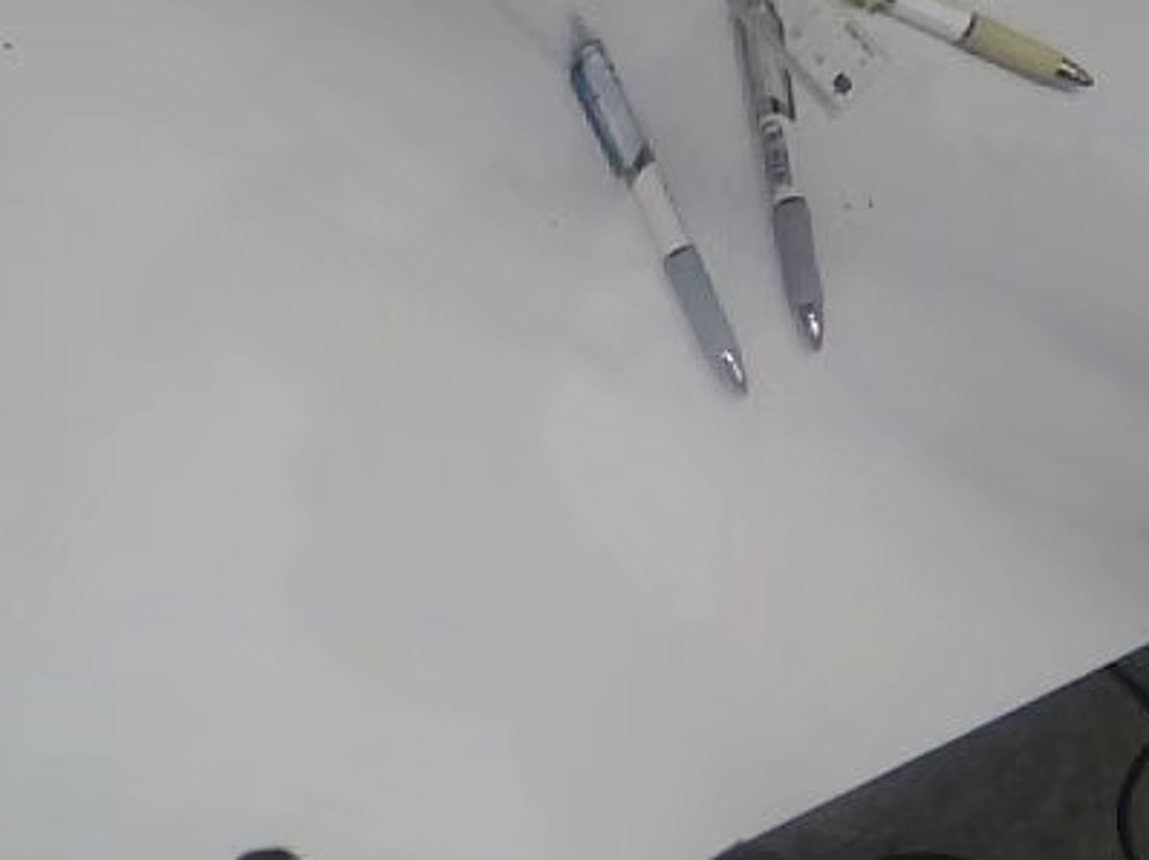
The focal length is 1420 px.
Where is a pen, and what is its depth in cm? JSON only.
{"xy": [590, 67], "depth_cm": 49.8}
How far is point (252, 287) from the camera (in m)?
0.46
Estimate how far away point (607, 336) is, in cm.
48.2
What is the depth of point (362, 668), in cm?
43.6
